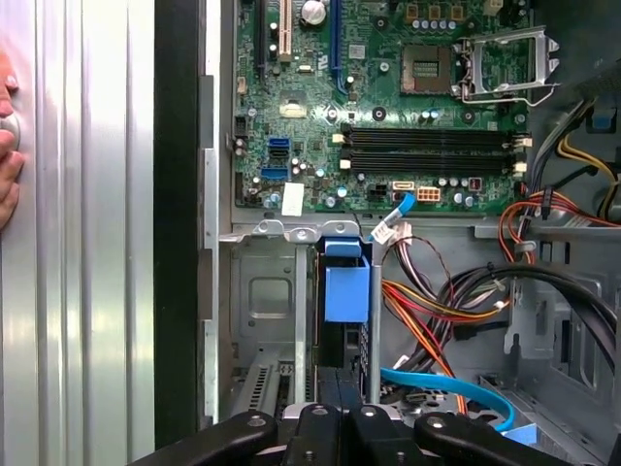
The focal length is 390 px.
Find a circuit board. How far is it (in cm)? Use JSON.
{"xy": [395, 65], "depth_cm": 32.0}
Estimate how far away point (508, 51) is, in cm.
31.9
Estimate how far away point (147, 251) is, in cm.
34.1
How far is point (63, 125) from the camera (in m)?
0.334
